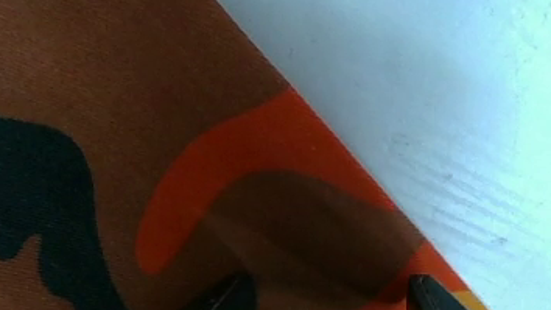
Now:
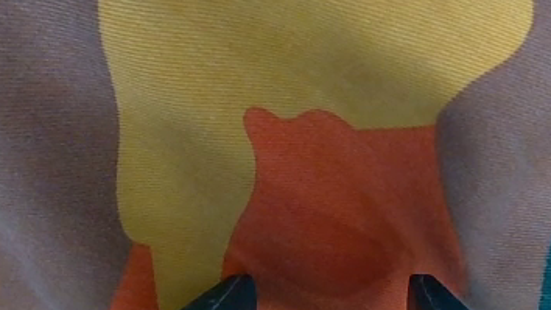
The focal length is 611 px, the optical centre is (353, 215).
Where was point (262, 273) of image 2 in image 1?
moved
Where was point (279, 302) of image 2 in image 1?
moved
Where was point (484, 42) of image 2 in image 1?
out of view
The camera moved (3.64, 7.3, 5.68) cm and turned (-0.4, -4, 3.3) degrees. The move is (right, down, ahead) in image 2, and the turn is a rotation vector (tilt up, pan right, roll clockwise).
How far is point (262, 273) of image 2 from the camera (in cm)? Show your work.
Same point in image 1: it moved, so can't triangulate
Estimated depth ≈ 15.0 cm
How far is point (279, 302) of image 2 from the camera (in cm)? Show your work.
Same point in image 1: it moved, so can't triangulate
Estimated depth ≈ 15.5 cm
